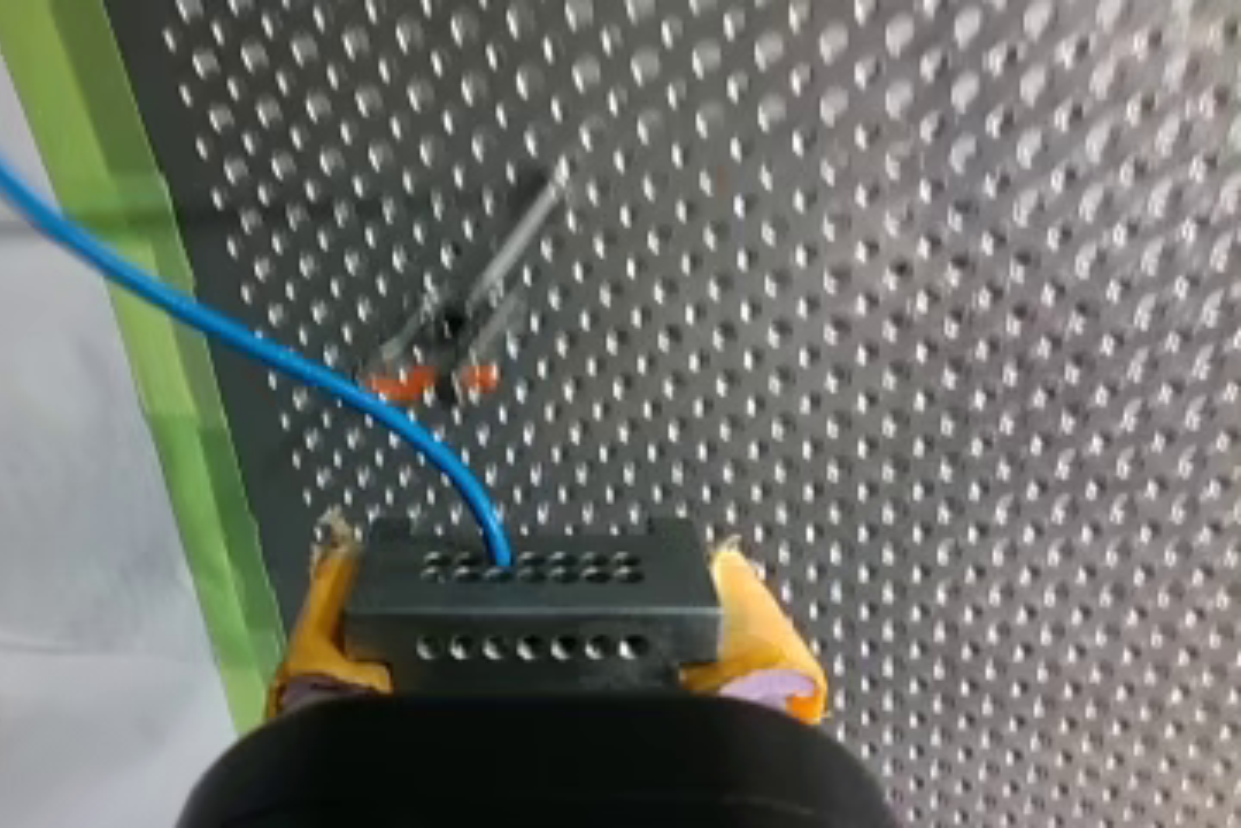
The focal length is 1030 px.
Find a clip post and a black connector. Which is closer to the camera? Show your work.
Clip post: pixel (470, 319), depth: about 26.8 cm
Black connector: pixel (539, 588), depth: about 11.6 cm
Depths: 11.6 < 26.8
Closer: black connector
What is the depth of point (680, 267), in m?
0.379
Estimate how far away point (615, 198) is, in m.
0.371
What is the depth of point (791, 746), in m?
0.081
